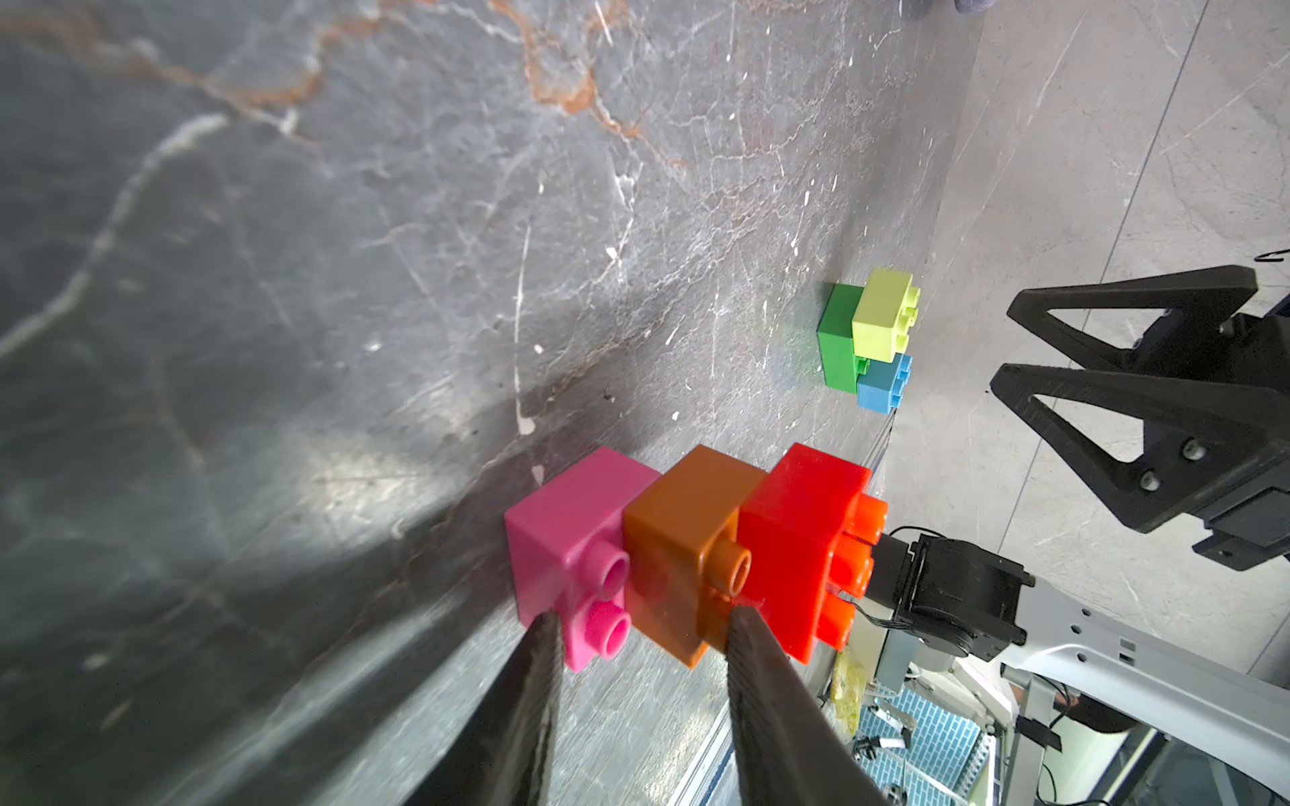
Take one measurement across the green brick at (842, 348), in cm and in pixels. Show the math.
Actual span ≈ 6.8 cm
Opposite edges: (838, 283), (845, 390)
Apparent span = √((845 - 838)² + (390 - 283)²) = 107 px
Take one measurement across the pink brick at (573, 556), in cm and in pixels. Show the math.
Actual span ≈ 2.5 cm
Opposite edges: (509, 543), (628, 567)
Apparent span = √((628 - 509)² + (567 - 543)²) = 121 px
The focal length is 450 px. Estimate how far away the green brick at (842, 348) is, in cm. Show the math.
Distance = focal length · actual span / apparent span = 450 · 6.8 / 107 = 28.6 cm
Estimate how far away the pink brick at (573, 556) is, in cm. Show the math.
Distance = focal length · actual span / apparent span = 450 · 2.5 / 121 = 9.3 cm
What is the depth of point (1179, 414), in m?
0.167
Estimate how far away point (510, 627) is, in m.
0.105
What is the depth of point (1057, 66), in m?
0.512
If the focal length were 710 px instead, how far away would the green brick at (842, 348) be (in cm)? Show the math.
Distance = focal length · actual span / apparent span = 710 · 6.8 / 107 = 45.1 cm
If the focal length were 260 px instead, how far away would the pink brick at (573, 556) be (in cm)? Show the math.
Distance = focal length · actual span / apparent span = 260 · 2.5 / 121 = 5.4 cm
